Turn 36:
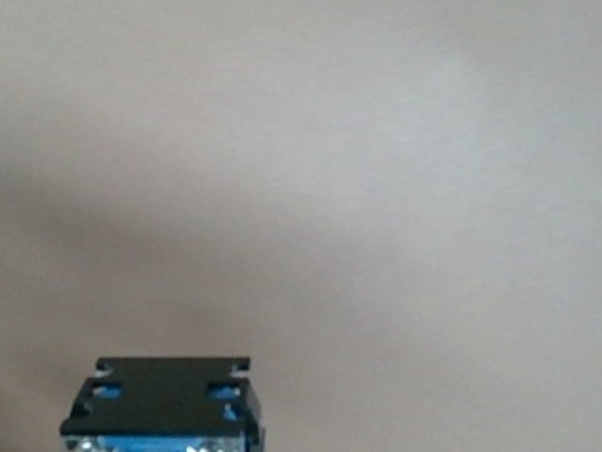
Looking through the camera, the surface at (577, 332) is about 38.0 cm away.
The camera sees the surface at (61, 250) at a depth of 37.0 cm.
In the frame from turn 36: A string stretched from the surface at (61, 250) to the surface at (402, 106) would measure 18.6 cm.
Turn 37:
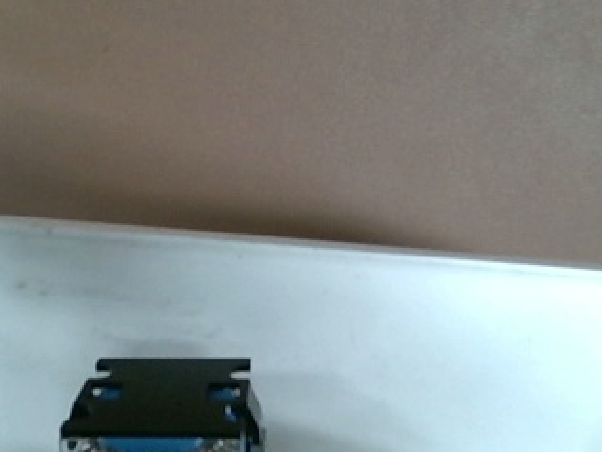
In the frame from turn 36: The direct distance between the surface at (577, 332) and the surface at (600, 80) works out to 12.4 cm.
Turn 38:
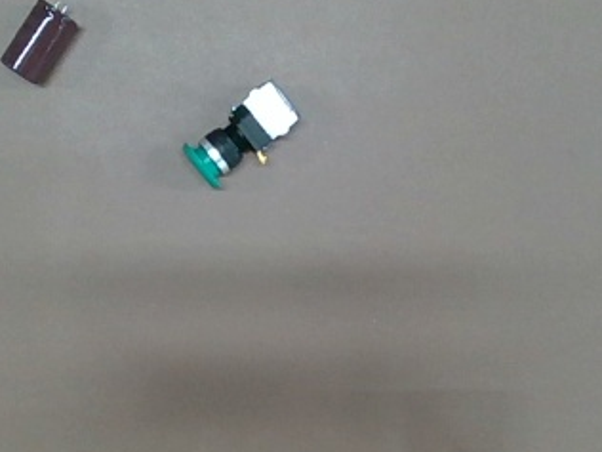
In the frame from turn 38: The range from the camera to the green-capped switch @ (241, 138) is 50.7 cm.
